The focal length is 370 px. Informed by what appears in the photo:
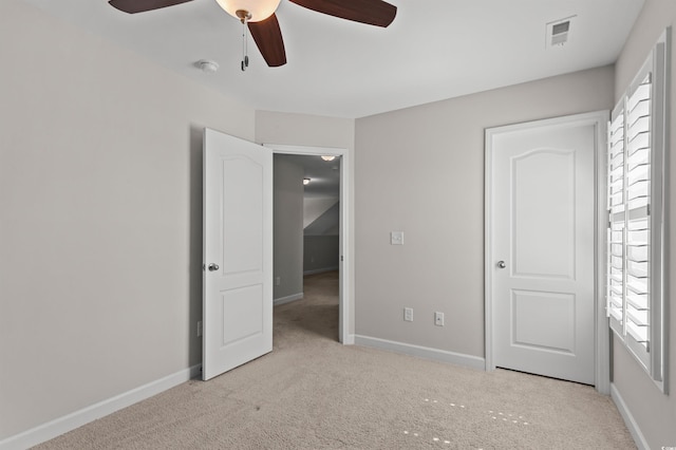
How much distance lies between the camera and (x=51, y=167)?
2.10 metres

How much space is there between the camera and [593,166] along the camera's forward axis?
9.11 feet

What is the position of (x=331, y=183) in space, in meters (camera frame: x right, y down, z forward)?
(-0.15, -0.90, 7.99)

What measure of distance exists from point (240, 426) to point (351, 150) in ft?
8.80

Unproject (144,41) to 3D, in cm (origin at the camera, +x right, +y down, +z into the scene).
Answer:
(-125, -119, 241)

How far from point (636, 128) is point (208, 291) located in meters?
2.96

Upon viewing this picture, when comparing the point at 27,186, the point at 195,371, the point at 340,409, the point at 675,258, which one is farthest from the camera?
the point at 195,371

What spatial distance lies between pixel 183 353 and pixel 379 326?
1820 millimetres

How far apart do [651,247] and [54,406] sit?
3197mm

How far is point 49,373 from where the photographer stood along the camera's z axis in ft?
6.85

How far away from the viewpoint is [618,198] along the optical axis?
2352mm

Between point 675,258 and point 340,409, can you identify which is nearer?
point 675,258

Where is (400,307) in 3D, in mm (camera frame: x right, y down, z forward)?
(609, 804, 3611)

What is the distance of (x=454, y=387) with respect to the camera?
279cm

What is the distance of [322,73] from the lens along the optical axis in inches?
112

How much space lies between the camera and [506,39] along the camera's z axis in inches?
92.0

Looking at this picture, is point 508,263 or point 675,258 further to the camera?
point 508,263

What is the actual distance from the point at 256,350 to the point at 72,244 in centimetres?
179

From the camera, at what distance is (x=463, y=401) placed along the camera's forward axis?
255 centimetres

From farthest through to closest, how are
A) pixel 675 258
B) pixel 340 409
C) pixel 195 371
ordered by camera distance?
pixel 195 371
pixel 340 409
pixel 675 258

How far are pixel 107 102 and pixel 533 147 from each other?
123 inches

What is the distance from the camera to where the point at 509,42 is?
238 centimetres

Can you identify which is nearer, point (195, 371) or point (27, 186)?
point (27, 186)
